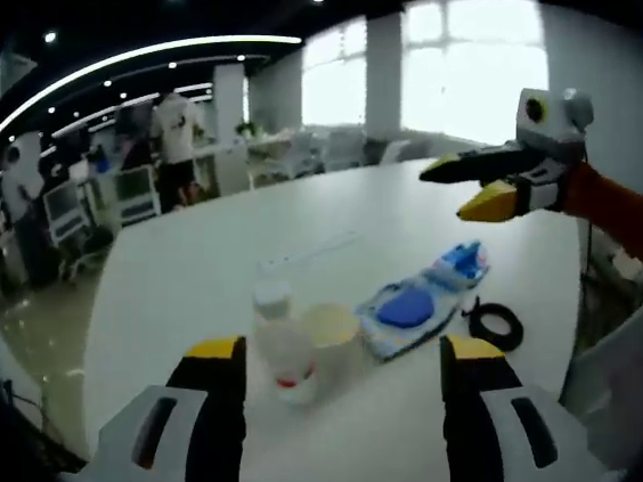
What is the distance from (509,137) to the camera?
1.631m

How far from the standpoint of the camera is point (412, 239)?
597 millimetres

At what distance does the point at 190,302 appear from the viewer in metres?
0.415

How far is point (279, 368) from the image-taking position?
0.198m

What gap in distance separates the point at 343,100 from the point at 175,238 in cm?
351.7

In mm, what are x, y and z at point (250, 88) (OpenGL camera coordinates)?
(-2092, 4244, -5610)

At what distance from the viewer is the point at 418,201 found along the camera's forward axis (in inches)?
33.36

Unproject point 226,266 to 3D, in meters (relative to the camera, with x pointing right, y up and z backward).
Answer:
(-0.218, -0.057, -0.523)

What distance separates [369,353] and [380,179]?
3.101ft

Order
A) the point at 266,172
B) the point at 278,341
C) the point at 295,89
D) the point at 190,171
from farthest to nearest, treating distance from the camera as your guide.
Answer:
the point at 295,89 → the point at 266,172 → the point at 190,171 → the point at 278,341

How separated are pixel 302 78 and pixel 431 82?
274.2cm

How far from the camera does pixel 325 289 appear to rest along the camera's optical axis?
17.62 inches

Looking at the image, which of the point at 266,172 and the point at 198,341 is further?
the point at 266,172

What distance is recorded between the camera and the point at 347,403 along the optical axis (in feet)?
0.817

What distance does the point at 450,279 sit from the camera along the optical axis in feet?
1.331

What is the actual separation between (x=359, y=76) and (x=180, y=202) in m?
2.908

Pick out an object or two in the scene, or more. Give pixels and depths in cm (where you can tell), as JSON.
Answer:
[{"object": "small blue packet", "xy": [463, 261], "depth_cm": 44.3}, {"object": "big white table", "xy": [195, 277], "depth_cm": 48.4}, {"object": "cream paper cup", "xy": [330, 332], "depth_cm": 26.8}, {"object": "coiled black cable", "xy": [496, 326]}, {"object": "clear plastic bottle", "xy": [276, 338]}]

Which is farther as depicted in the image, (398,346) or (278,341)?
(398,346)
